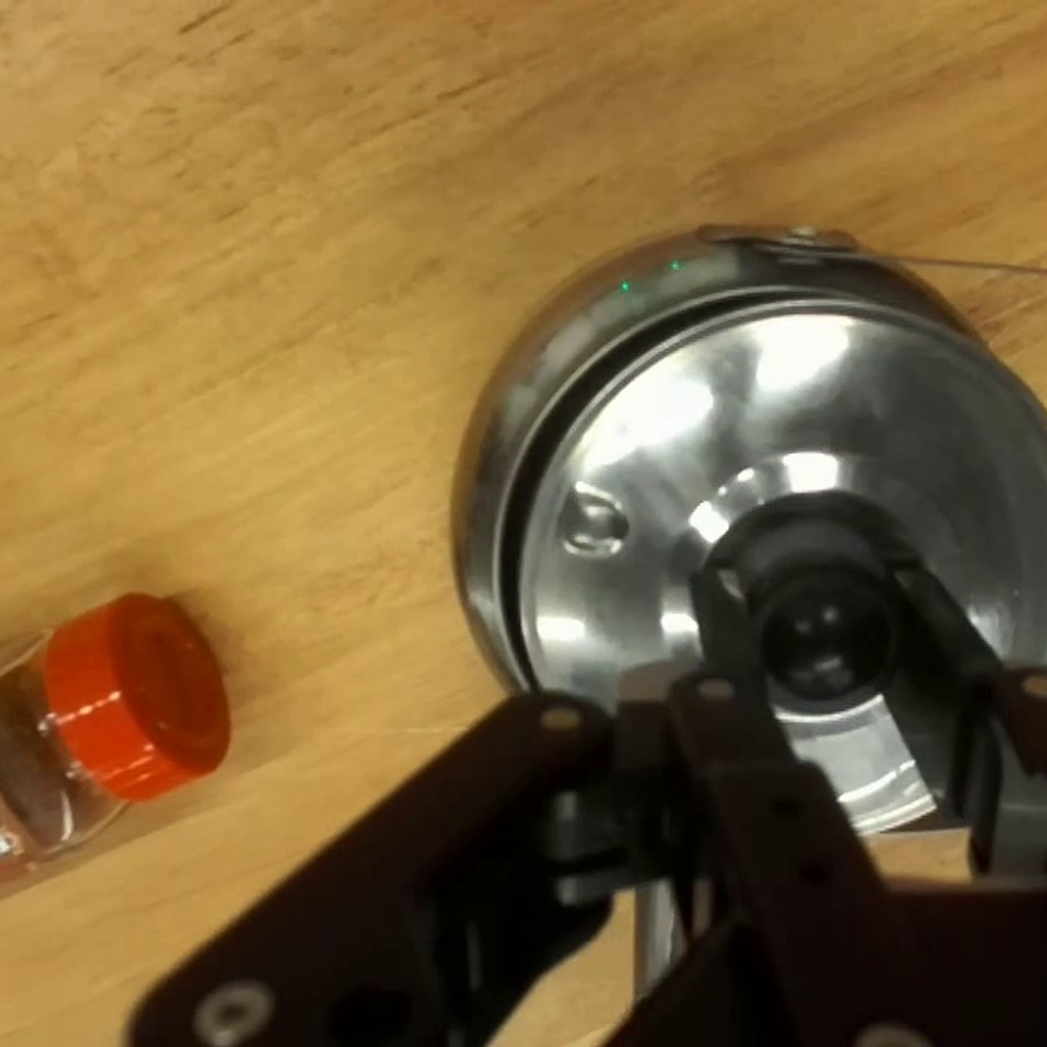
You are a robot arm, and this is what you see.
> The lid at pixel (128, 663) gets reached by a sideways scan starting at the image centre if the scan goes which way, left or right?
left
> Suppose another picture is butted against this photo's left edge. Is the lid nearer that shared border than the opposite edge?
yes
